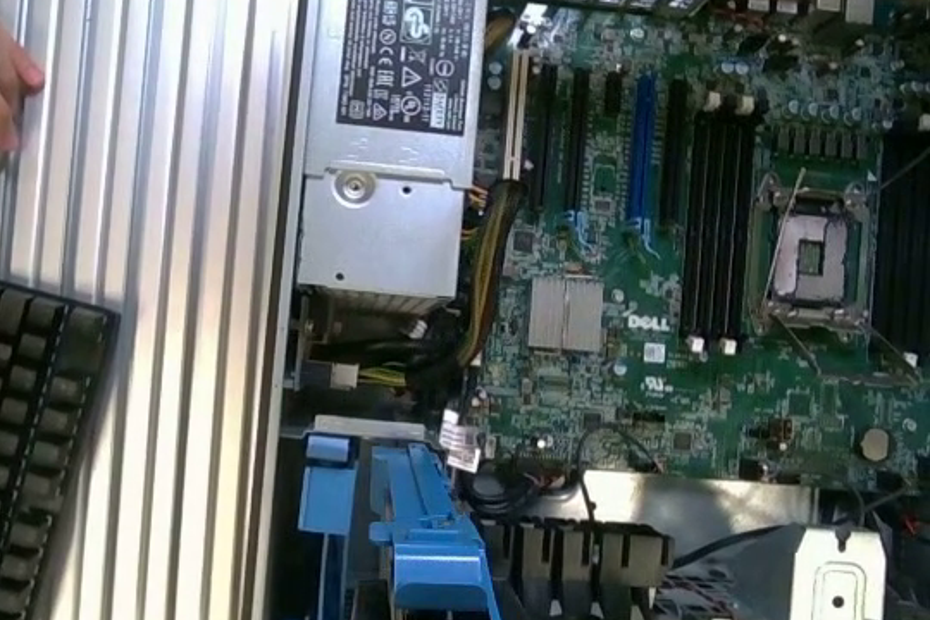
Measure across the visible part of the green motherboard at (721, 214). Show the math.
Actual size ~ 28.1 cm
Endpoints: (699, 475), (738, 19)
Apparent size = sqrt((738 - 699)**2 + (475 - 19)**2) = 458 px
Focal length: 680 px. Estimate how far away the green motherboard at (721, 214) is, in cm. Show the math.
Distance from the camera = focal length * actual size / apparent size = 680 * 28.1 / 458 = 41.7 cm
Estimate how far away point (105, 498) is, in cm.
42.2
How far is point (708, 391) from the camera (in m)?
0.41
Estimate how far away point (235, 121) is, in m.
0.43
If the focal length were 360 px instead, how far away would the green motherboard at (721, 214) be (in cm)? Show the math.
Distance from the camera = focal length * actual size / apparent size = 360 * 28.1 / 458 = 22.1 cm
